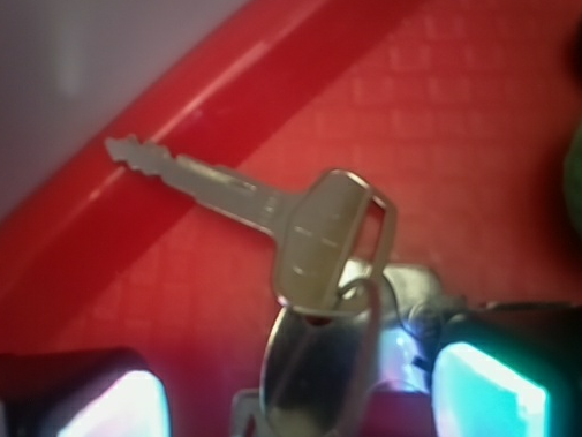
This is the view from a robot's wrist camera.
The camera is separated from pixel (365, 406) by 6.6 centimetres.
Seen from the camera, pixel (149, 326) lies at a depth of 7.8 centimetres.
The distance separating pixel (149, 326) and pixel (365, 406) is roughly 4.6 centimetres.
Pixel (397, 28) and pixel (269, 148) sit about 4.0 centimetres from each other.
